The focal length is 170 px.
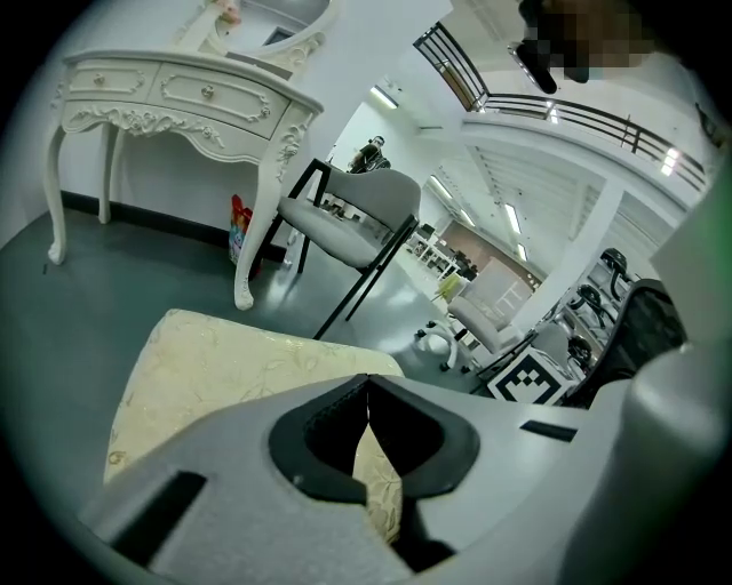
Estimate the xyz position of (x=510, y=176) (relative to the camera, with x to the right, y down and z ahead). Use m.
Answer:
(2.865, -2.225, 2.461)

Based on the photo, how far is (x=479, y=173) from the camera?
2874 millimetres

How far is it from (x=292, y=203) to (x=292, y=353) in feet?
1.794

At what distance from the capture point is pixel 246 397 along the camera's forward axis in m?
0.121

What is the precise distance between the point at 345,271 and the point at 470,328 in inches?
42.38

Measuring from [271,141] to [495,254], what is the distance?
6.580 m

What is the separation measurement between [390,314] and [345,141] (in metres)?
3.332

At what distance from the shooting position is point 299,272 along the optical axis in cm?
105.2

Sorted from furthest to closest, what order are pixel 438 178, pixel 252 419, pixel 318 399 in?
pixel 438 178 > pixel 318 399 > pixel 252 419

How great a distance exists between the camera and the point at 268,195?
0.417 meters

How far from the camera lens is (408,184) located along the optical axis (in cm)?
74.3

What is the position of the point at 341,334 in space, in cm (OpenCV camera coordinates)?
(-12.5, 23.3, 85.2)

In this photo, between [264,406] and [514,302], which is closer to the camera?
[264,406]

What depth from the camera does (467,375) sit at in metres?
1.250

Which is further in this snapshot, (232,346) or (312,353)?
(312,353)

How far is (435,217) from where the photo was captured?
5.145 meters

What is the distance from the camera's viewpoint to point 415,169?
3.610m

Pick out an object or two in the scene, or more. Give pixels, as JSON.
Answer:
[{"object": "white curly table", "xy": [184, 98]}, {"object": "grey chair", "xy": [355, 217]}]
